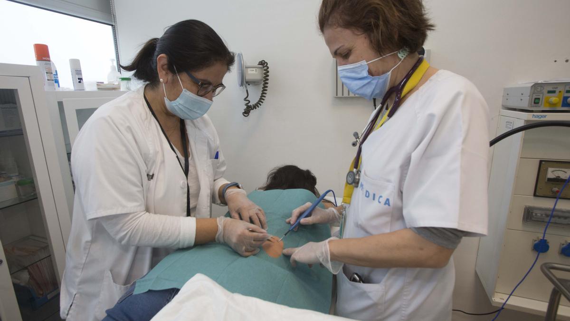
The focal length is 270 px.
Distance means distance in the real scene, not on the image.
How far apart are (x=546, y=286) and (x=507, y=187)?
1.99 feet

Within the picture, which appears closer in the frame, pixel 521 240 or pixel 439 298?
pixel 439 298

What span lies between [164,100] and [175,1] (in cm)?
142

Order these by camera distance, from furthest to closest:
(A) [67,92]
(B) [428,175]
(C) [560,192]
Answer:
(A) [67,92] → (C) [560,192] → (B) [428,175]

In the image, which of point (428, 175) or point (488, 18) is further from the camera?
point (488, 18)

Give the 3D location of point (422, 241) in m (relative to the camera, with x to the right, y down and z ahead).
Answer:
(0.33, 0.19, 0.65)

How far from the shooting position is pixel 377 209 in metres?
0.75

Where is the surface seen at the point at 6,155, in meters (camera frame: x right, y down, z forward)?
(-1.48, -0.03, 1.45)

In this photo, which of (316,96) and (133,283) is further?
(316,96)

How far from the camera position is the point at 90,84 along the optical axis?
6.15 feet

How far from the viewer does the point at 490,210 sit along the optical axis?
62.2 inches

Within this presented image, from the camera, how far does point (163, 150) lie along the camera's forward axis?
1.06 m

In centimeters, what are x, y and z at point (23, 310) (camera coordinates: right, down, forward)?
(-140, 81, 146)

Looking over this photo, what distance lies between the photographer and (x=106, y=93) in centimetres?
178

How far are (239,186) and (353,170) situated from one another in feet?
2.53

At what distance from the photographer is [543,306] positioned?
1.44 meters

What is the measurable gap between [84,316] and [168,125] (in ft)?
2.73

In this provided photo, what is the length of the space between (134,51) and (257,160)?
1.42 metres

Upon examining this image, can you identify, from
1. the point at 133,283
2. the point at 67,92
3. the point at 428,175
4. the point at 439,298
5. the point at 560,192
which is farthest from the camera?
the point at 67,92

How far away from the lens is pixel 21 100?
1278 mm

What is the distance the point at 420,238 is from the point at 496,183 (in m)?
1.24

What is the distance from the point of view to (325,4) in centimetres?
80

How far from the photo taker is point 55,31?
80.5 inches
